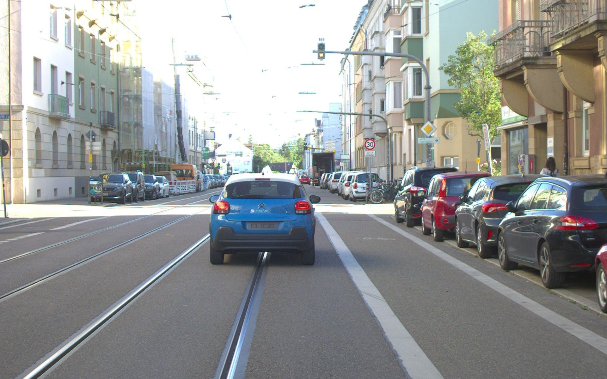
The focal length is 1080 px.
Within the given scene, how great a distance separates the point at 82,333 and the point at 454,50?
43.7 m

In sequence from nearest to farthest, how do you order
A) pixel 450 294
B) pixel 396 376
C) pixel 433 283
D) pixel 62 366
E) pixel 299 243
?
pixel 396 376
pixel 62 366
pixel 450 294
pixel 433 283
pixel 299 243

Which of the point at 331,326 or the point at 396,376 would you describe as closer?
the point at 396,376

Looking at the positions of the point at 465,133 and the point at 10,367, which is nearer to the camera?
the point at 10,367

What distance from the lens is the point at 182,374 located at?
8070 mm

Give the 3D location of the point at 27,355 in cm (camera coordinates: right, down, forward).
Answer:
(-229, 141, 905)

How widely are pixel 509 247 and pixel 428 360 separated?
8723mm

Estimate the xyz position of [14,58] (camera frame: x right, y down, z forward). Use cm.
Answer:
(-1377, -607, 5197)

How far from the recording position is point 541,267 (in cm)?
1561

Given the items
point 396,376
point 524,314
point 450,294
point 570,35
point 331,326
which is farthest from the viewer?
point 570,35

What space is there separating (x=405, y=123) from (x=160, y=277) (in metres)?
54.8

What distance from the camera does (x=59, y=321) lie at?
35.7 ft

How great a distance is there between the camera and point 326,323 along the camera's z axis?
11.0 m

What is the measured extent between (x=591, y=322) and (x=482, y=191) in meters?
9.54

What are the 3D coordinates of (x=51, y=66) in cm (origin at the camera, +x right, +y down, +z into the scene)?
(-1291, -611, 5591)

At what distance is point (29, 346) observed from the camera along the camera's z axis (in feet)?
30.9

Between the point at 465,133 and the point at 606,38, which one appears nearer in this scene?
the point at 606,38

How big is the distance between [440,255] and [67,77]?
43459 mm

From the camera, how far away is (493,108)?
159 feet

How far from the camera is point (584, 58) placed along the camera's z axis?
24.8 metres

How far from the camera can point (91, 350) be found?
362 inches

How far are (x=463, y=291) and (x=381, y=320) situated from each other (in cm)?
320

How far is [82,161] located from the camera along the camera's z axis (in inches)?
2505
